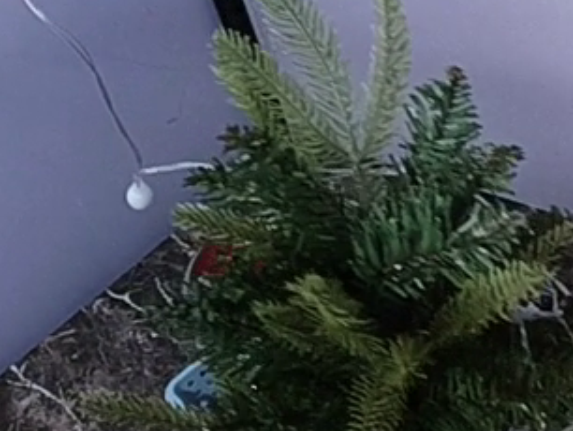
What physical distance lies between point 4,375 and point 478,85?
66.6 cm

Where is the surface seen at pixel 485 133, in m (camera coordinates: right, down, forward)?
(0.234, -0.092, 0.724)

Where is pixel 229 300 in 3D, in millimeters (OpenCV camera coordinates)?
(-21, 32, 240)

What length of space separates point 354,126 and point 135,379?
1.682 ft

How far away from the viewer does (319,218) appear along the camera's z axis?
0.806ft

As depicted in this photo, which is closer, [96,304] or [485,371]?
[485,371]

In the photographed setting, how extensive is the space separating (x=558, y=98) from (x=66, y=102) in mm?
580

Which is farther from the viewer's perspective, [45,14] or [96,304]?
[96,304]

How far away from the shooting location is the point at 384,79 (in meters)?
0.254

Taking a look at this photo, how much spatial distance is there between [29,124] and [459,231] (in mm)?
662

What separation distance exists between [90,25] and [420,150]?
0.625 metres

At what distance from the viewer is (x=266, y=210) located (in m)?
0.249

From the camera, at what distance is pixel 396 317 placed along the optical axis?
23.2 cm

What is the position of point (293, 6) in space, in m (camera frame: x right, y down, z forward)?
(0.004, -0.091, 0.270)

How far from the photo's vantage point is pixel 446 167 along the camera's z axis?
0.222 metres

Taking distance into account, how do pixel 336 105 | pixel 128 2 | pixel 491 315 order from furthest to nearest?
pixel 128 2
pixel 336 105
pixel 491 315

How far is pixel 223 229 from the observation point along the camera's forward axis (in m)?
0.254

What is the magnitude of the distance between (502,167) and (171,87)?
0.718 meters

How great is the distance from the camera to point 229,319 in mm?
240

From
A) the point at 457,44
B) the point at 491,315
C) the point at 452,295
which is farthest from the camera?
the point at 457,44

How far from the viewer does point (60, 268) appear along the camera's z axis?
828 millimetres

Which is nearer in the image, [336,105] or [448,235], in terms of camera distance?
[448,235]

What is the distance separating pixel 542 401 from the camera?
9.70 inches
